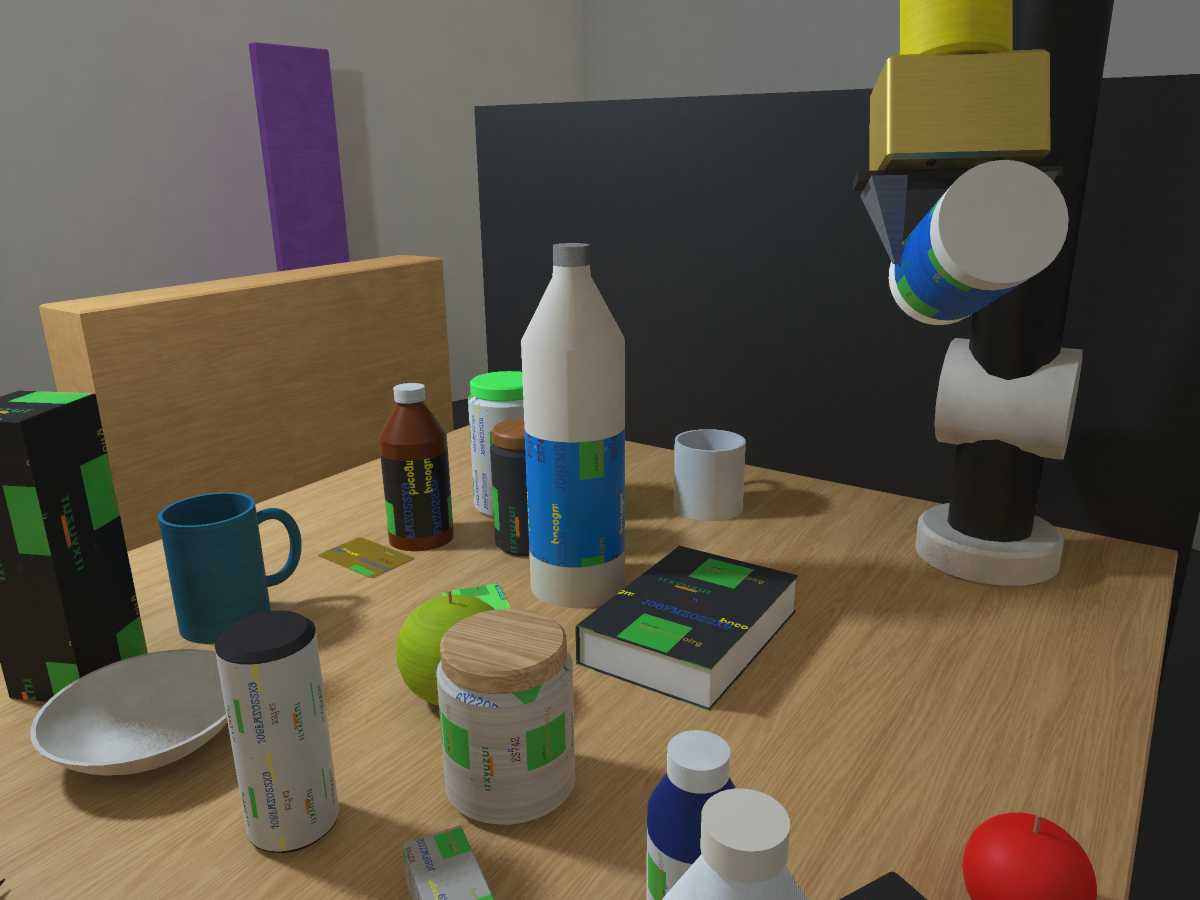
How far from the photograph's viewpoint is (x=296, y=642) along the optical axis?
19.04 inches

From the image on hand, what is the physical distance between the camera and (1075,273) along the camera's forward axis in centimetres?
86.7

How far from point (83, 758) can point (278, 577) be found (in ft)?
0.747

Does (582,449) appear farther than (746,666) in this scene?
Yes

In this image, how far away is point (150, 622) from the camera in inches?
30.31

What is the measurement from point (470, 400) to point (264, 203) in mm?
3054

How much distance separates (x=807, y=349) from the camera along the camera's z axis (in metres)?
1.045

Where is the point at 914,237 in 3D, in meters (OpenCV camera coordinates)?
(0.162, -0.109, 0.455)

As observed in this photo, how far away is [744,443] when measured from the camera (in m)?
0.962

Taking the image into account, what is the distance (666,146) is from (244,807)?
2.804ft

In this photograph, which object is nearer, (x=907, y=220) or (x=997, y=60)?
(x=997, y=60)

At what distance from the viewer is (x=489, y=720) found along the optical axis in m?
0.504

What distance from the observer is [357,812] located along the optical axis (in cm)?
54.7

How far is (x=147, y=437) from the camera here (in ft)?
5.048

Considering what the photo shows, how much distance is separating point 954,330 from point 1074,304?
116 millimetres

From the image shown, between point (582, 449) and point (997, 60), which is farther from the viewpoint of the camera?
point (582, 449)

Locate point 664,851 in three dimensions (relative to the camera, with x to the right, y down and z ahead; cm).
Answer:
(3.1, 19.1, 42.2)
